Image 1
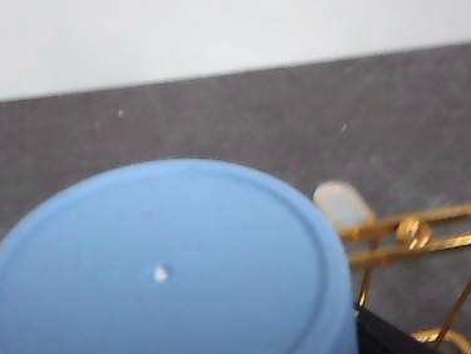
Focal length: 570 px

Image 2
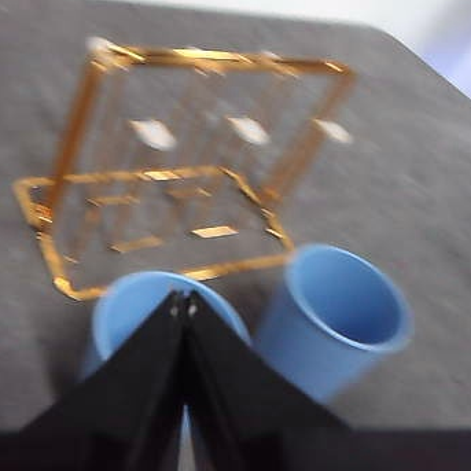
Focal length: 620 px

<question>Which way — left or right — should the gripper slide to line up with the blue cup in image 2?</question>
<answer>right</answer>
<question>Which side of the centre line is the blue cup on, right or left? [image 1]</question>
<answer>left</answer>
